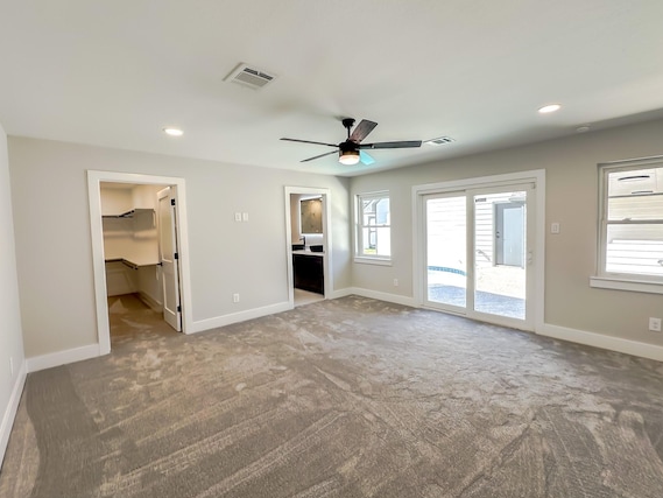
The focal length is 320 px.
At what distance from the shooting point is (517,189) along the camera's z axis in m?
3.99

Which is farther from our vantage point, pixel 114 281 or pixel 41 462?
pixel 114 281

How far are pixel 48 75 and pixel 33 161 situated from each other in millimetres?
1852

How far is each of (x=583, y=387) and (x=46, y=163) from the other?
217 inches

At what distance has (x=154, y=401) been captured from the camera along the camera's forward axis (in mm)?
2671

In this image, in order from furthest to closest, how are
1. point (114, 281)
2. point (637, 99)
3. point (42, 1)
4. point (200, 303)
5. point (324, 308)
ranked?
point (114, 281) → point (324, 308) → point (200, 303) → point (637, 99) → point (42, 1)

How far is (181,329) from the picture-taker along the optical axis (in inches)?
172

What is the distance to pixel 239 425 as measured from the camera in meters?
2.32

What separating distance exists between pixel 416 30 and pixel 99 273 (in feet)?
13.1

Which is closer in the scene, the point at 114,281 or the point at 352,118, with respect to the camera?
the point at 352,118

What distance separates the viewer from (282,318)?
484 centimetres

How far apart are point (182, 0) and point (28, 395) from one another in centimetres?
340

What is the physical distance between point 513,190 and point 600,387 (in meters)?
2.41

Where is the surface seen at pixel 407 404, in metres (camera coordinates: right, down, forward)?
(0.60, 1.20, 2.47)

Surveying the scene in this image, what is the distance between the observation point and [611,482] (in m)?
1.67

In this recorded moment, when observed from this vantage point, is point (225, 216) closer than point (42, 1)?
No

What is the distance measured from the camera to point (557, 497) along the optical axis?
1.60m

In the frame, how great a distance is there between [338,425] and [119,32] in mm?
2641

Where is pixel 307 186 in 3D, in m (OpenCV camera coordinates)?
(-0.41, -1.10, 5.50)

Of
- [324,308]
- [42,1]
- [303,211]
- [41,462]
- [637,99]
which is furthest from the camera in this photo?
[303,211]

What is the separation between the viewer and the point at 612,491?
5.31ft

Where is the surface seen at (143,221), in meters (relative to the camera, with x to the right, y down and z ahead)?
(-3.54, -0.54, 6.12)

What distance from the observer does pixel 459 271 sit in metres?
4.75
